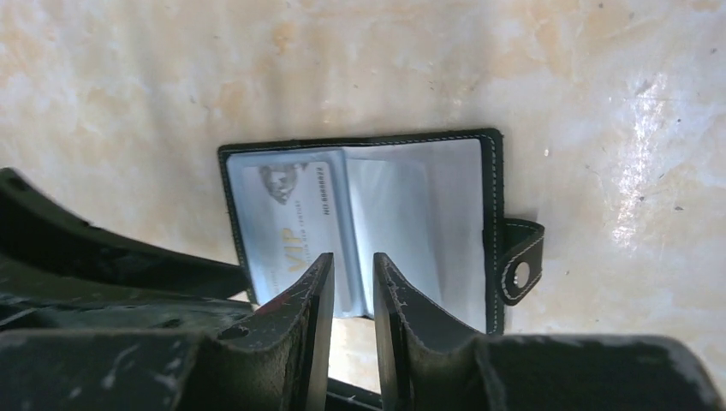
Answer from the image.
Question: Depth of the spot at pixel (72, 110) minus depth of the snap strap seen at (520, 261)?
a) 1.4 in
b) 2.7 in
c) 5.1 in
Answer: c

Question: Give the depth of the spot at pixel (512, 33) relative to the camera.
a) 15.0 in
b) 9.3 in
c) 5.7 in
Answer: c

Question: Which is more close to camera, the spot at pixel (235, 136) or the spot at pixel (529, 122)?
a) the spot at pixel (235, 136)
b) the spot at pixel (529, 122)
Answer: b

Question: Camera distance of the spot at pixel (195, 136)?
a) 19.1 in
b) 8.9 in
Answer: b

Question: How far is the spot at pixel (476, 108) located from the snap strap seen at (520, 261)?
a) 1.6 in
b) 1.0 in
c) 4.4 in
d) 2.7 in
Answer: d

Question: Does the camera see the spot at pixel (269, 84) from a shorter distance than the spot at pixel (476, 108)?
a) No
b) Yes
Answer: a

